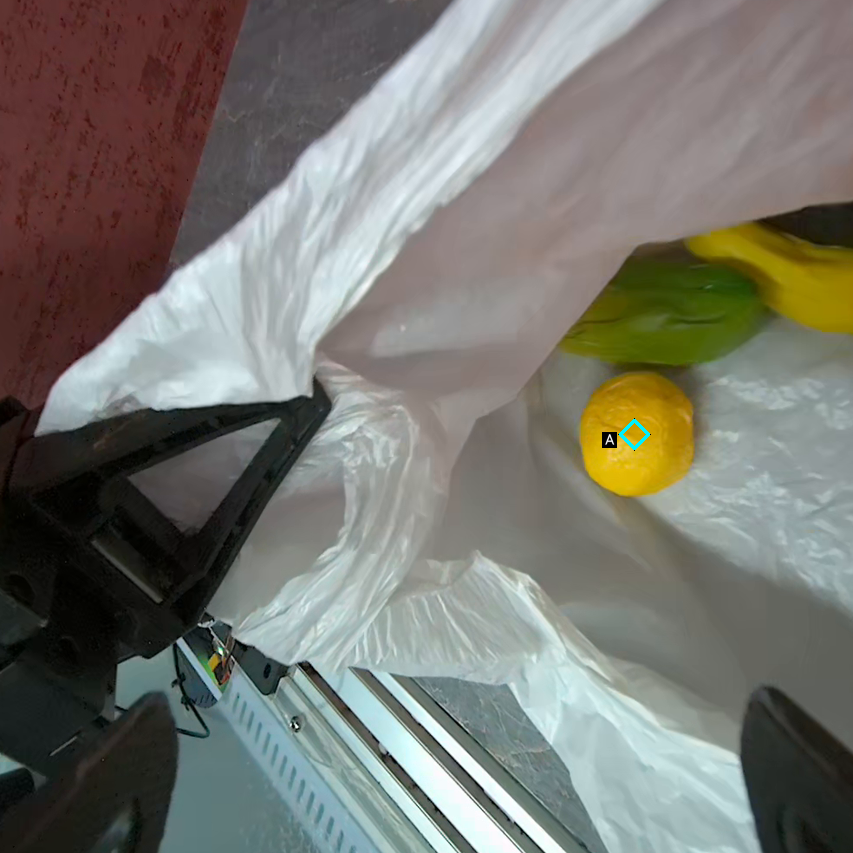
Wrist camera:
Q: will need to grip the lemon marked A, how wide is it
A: 0.051 meters
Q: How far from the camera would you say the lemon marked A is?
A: 0.262 meters
